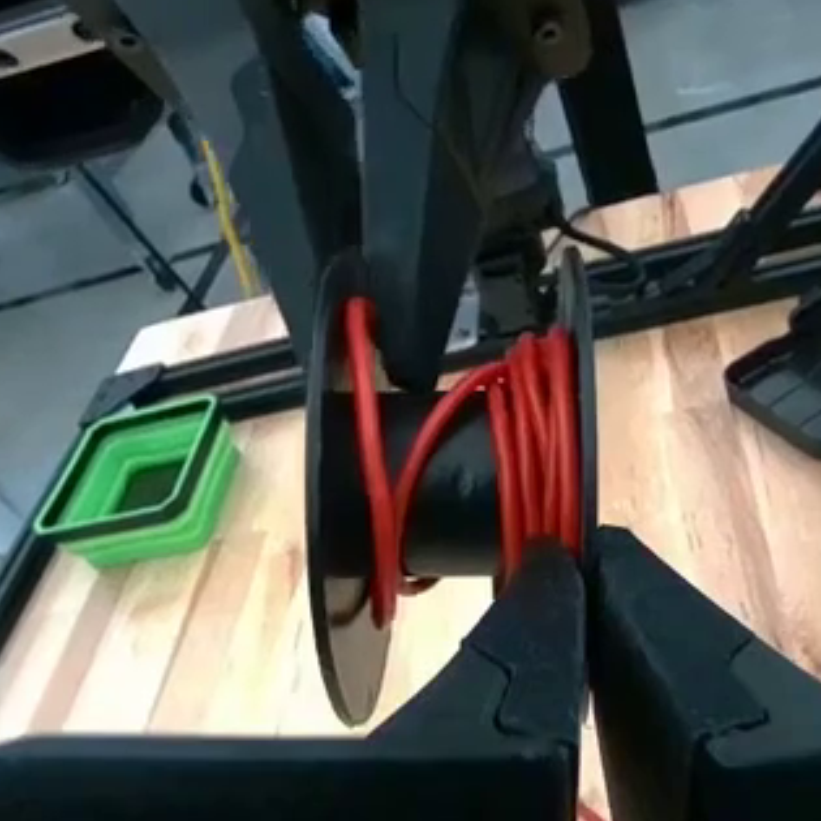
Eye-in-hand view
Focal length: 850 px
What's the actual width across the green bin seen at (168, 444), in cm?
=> 13.2
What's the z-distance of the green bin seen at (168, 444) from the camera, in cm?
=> 62.6
